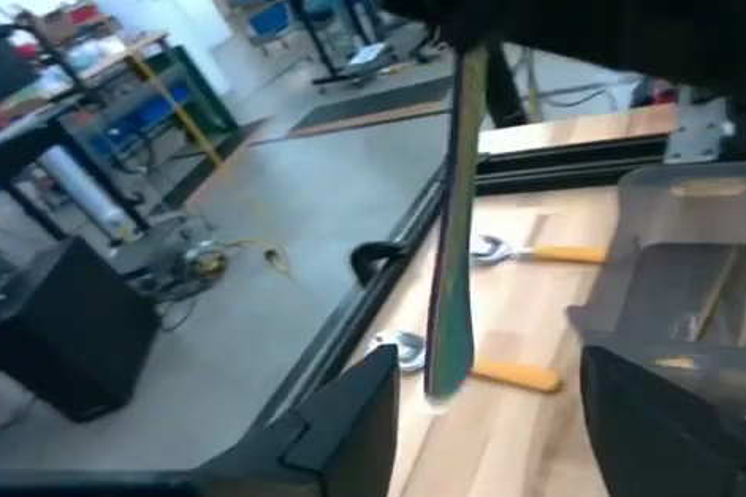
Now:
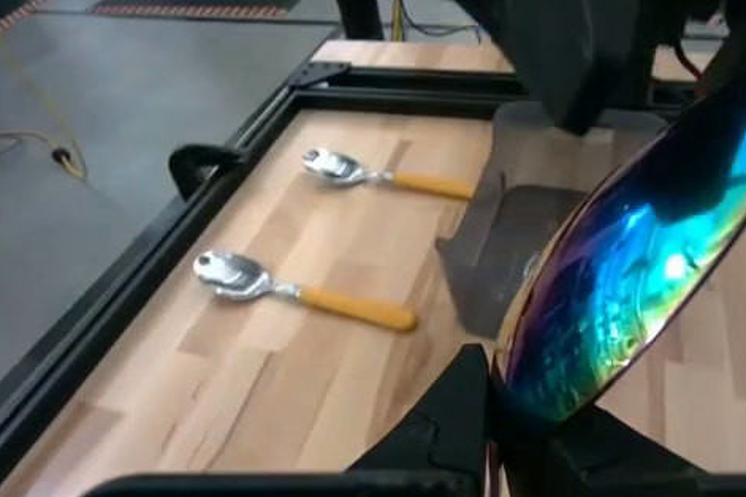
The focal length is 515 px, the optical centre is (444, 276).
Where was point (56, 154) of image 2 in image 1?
[267, 255]
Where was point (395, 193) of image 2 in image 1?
[535, 265]
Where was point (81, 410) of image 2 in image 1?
hidden
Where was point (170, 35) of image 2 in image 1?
[346, 143]
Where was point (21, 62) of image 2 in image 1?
[243, 186]
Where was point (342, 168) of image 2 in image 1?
[488, 247]
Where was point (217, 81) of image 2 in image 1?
[385, 175]
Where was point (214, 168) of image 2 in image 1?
[384, 260]
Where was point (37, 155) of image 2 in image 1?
[254, 258]
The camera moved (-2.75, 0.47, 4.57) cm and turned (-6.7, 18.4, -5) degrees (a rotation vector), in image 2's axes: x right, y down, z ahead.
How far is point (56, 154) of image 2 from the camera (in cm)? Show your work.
In image 1: (267, 255)
Lens distortion: small
With the camera's turn undone = (267, 255) rotated by (6.7, -18.4, 5) degrees = (52, 157)
Shift in x = 52 − 56 = -4 px, too small to triangulate
Depth by eye ≈ 216.3 cm
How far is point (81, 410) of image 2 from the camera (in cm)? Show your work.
In image 1: hidden, so can't triangulate
Depth by eye ≈ 35.8 cm
